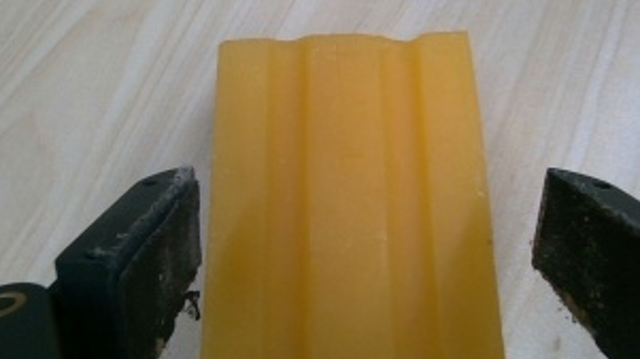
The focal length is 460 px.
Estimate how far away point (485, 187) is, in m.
0.114
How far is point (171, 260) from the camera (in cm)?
8.0
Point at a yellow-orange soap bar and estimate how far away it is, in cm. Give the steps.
Location: (351, 319)
Edges: (211, 227), (490, 227)
Apparent size = 490 - 211 = 279 px
Actual size: about 6.8 cm
Distance = focal length * actual size / apparent size = 460 * 6.8 / 279 = 11.2 cm
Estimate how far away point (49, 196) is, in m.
0.152
